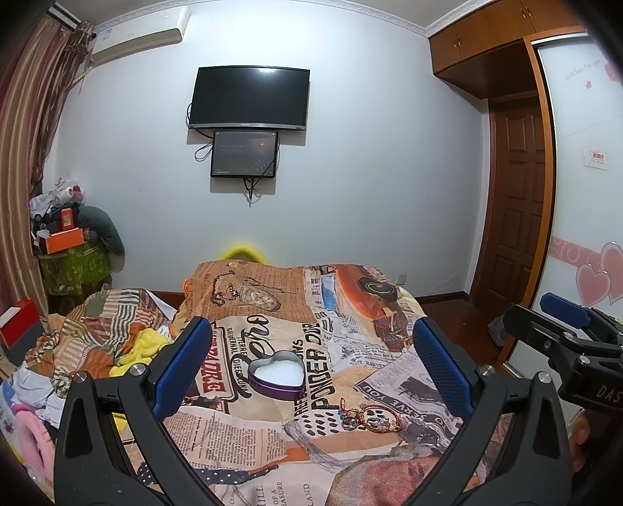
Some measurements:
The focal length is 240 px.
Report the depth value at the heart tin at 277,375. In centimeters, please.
36.7 centimeters
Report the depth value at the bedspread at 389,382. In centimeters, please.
37.6 centimeters
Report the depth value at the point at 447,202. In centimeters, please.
176.3 centimeters
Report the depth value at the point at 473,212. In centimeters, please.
186.1 centimeters
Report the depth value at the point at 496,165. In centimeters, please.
158.6 centimeters
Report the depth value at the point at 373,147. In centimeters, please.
151.9 centimeters
